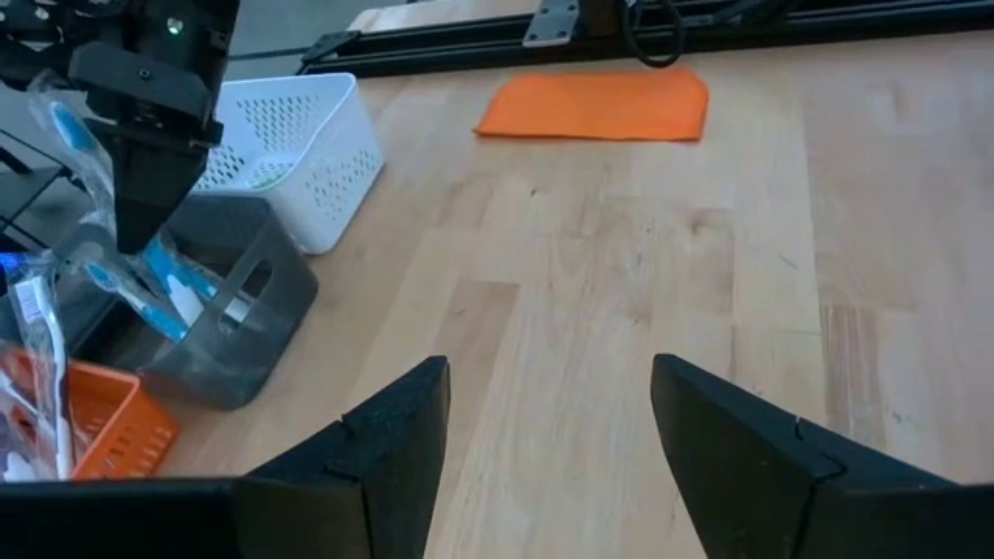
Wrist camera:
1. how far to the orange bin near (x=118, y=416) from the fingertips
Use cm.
The fingertips are 32 cm from the orange bin near (x=118, y=416).
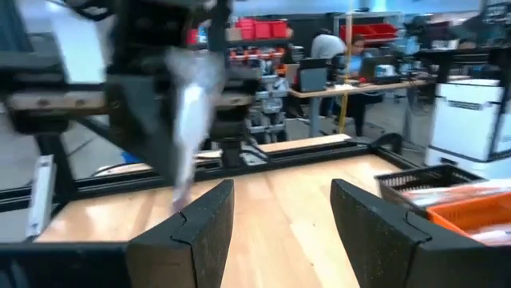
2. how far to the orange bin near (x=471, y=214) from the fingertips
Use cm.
The fingertips are 38 cm from the orange bin near (x=471, y=214).
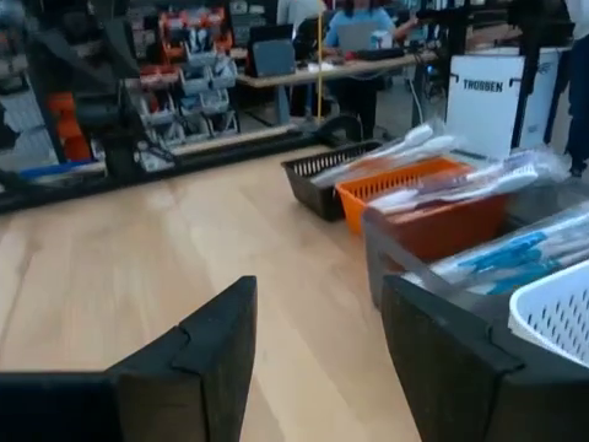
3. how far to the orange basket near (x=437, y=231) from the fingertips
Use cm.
The fingertips are 30 cm from the orange basket near (x=437, y=231).
